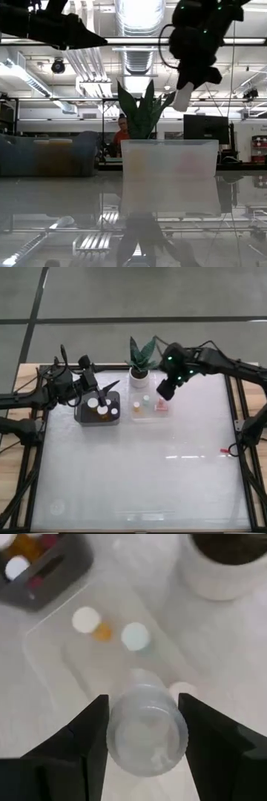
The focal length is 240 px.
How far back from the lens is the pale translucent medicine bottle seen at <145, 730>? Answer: 3.5 inches
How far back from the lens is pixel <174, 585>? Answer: 11.8 inches
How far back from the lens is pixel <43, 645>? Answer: 12.8 inches
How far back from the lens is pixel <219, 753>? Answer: 2.7 inches
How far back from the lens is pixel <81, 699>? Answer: 12.1 inches
